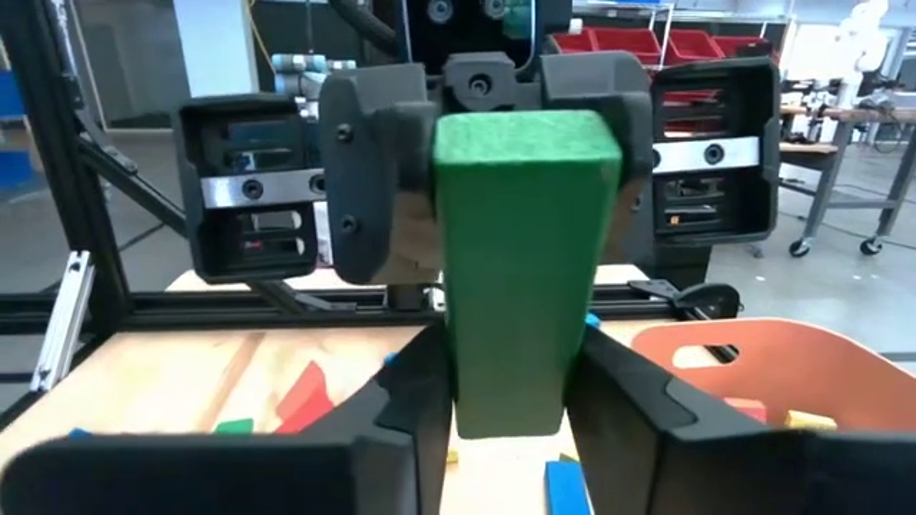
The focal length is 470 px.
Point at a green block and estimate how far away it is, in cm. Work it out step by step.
Location: (518, 272)
Edges: (444, 277), (596, 269)
Apparent span = sqrt((596 - 444)^2 + (277 - 269)^2) = 152 px
Actual span ≈ 2.4 cm
Distance from the camera = focal length * actual span / apparent span = 470 * 2.4 / 152 = 7.4 cm
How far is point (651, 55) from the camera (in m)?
3.759
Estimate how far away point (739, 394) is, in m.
0.391
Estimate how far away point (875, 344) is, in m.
2.023
